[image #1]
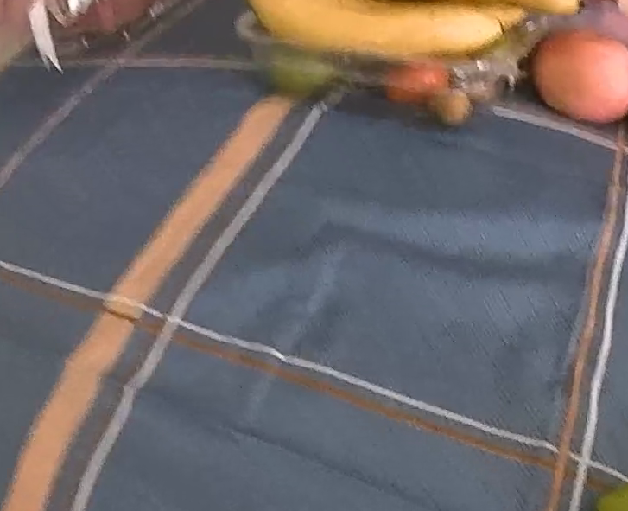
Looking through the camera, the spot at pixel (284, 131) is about 34.2 cm away.
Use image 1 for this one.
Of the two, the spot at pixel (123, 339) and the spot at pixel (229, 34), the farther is the spot at pixel (229, 34).
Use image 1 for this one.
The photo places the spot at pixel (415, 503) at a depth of 18.6 cm.
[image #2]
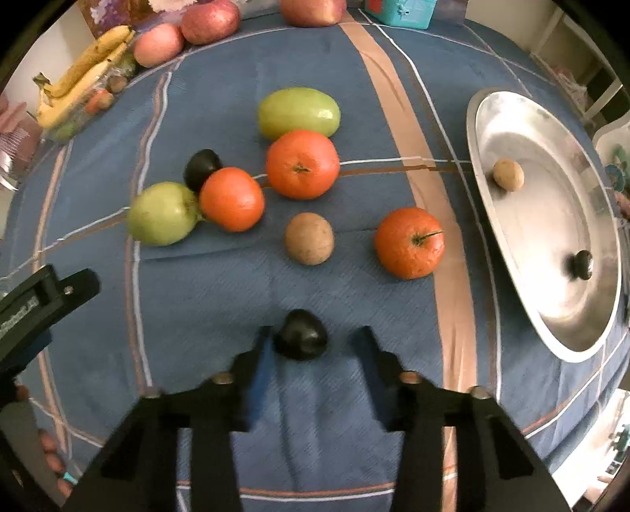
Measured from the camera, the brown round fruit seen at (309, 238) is 10.7 cm away.
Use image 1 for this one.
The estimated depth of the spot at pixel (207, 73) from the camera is 41.3 cm.
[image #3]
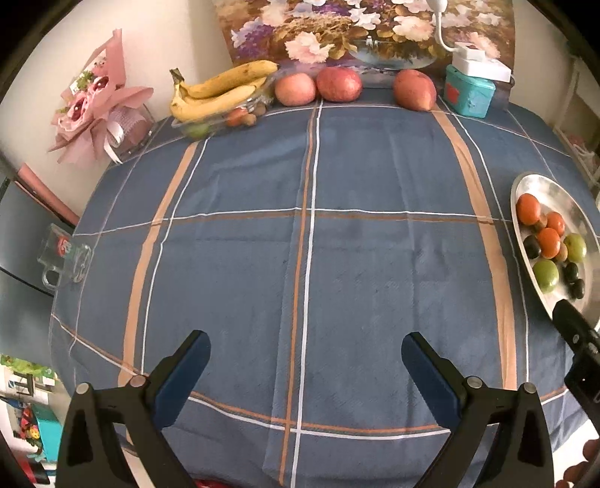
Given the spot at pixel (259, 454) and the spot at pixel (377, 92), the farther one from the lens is the spot at pixel (377, 92).
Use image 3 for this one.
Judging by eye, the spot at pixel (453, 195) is 21.9 cm from the camera.
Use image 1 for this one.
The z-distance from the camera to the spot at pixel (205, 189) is 31.6 cm.
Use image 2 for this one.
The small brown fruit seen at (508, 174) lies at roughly 10.4 cm from the camera.
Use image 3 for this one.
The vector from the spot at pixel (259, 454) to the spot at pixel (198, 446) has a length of 6.8 cm.
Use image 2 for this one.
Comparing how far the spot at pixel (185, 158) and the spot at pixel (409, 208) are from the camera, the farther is the spot at pixel (185, 158).
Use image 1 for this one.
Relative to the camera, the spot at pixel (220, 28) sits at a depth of 47.1 cm.
